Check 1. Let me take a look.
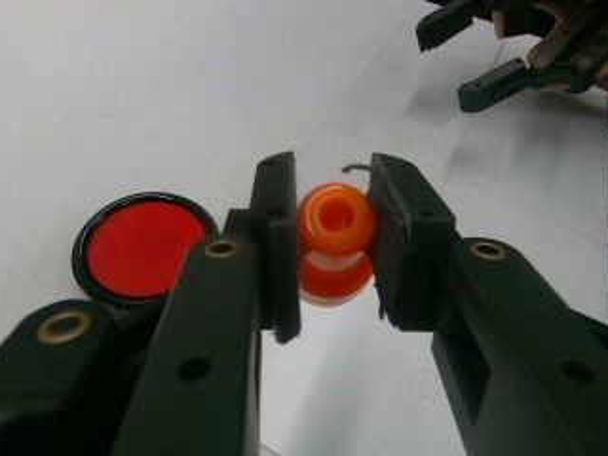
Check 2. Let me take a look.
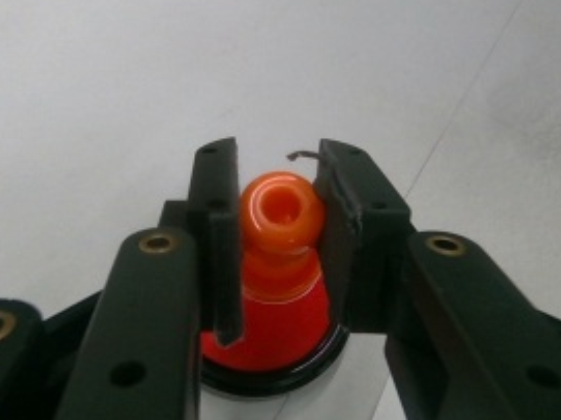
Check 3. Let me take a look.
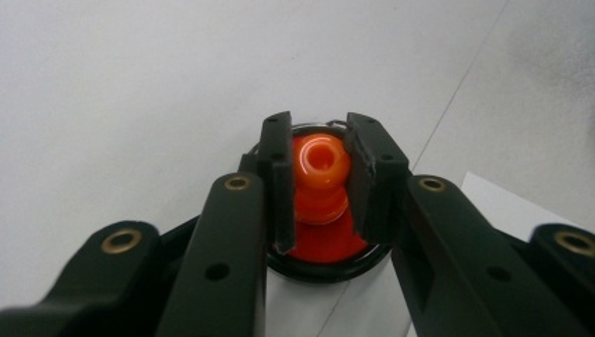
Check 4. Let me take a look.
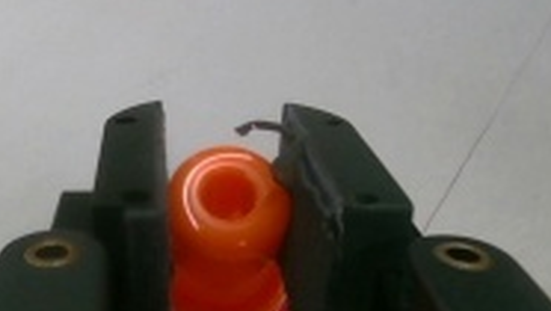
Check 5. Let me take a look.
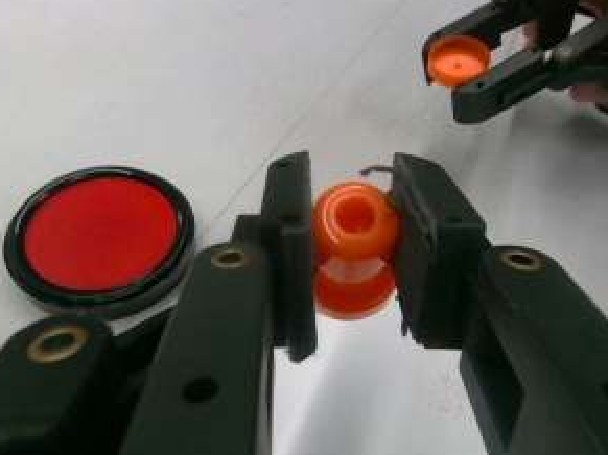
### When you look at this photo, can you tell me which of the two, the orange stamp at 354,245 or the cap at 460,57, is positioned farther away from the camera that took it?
The cap.

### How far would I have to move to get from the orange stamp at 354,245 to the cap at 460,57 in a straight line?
14.9cm.

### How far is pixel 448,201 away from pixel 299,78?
21.8cm.

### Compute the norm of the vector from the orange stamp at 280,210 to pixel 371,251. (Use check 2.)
3.0cm.

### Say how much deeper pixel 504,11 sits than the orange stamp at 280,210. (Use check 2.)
18.4cm.

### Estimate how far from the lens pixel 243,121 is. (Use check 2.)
20.4cm.

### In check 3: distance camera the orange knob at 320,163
10.5cm.

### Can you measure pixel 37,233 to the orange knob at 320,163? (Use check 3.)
11.6cm.

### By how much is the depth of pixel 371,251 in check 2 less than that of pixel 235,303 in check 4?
2.1cm.

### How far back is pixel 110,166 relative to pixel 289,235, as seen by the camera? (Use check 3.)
5.3cm.

